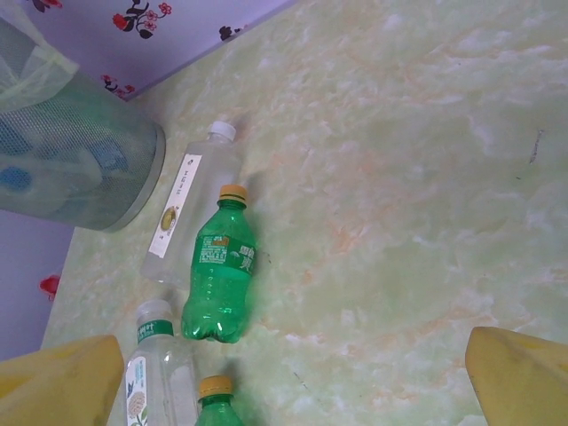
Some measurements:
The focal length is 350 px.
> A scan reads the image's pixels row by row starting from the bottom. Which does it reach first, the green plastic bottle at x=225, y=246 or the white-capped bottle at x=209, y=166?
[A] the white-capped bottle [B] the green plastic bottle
B
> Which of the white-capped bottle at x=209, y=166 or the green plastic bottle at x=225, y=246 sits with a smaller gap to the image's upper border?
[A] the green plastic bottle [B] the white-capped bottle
B
